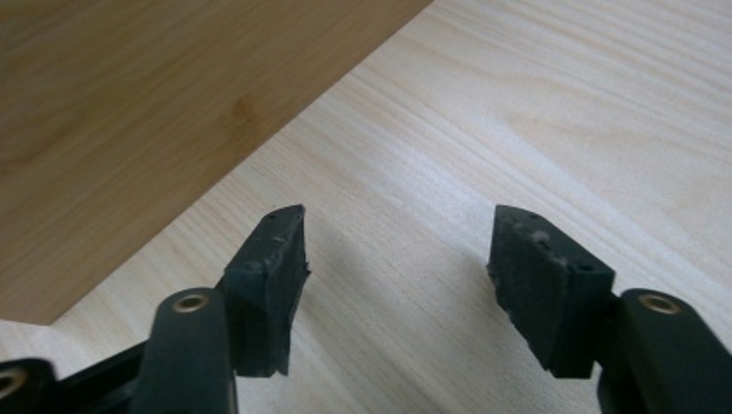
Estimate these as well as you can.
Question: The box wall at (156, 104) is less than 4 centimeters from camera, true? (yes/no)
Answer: no

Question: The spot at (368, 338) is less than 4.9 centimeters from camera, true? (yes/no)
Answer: no

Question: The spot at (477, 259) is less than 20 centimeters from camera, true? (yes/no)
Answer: yes

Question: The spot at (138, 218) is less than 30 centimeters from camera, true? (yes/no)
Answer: yes

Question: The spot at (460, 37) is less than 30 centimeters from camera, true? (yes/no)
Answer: yes

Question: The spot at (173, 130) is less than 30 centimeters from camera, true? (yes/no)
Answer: yes

